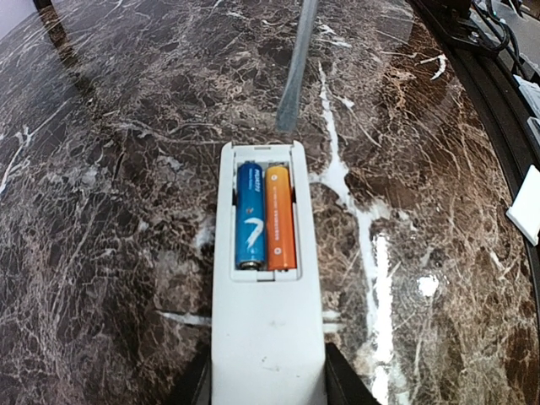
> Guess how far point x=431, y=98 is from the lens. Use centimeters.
16.8 centimeters
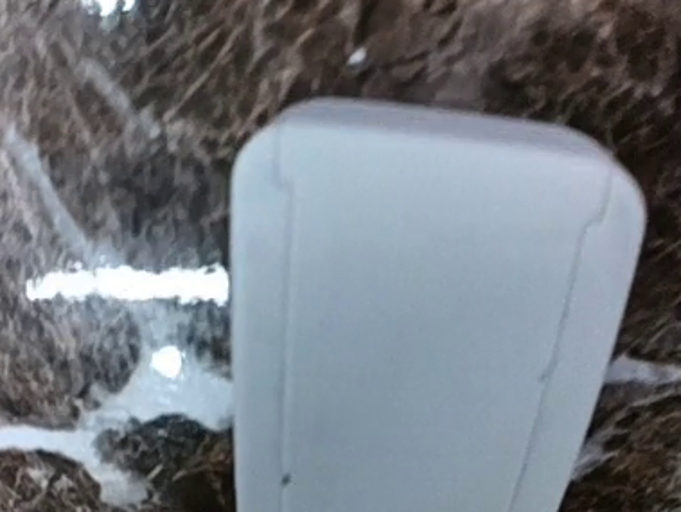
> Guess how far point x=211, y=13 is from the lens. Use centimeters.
6.6 centimeters
